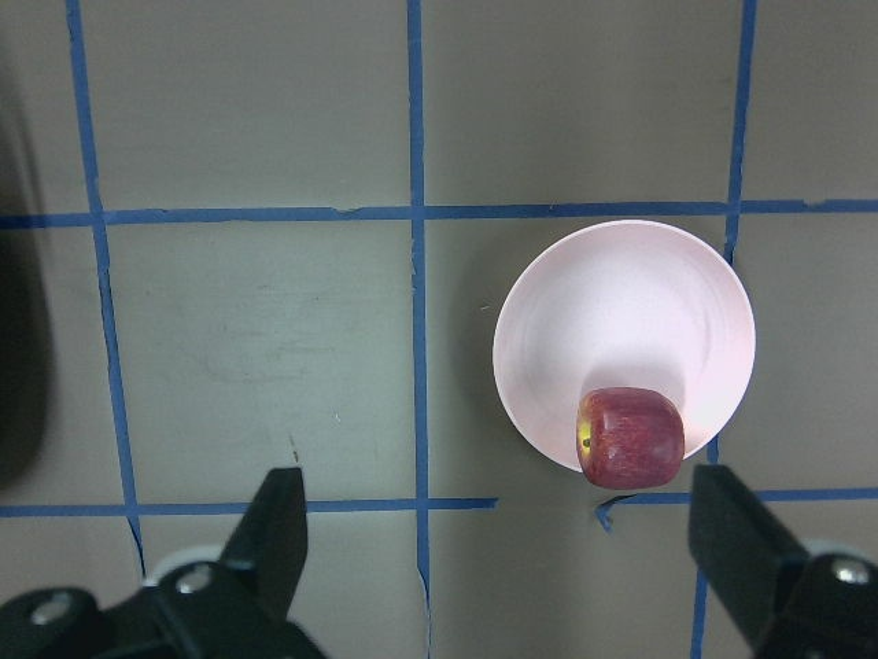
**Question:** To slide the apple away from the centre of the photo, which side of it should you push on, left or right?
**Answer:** left

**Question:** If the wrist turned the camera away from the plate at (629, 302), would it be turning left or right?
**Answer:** left

